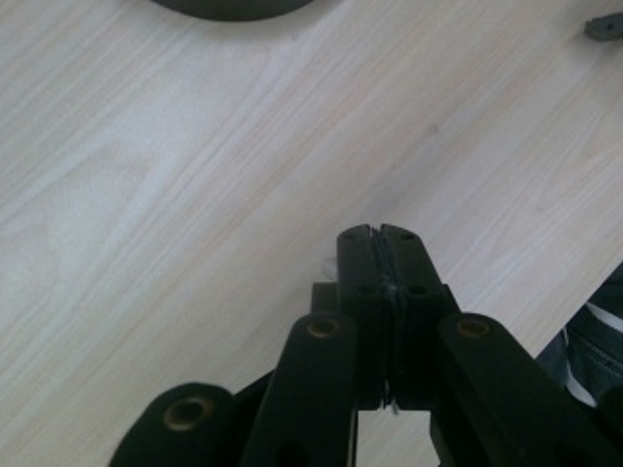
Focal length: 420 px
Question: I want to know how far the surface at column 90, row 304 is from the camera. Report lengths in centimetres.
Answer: Approximately 20.8 cm

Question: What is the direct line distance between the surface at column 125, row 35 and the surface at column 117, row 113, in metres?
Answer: Approximately 0.034 m

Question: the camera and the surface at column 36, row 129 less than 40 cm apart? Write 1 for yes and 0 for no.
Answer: 1

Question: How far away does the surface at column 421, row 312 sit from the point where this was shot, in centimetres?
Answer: Approximately 8.1 cm

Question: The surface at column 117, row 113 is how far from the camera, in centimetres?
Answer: Approximately 19.7 cm

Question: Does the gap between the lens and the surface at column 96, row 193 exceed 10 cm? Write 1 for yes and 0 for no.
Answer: 1

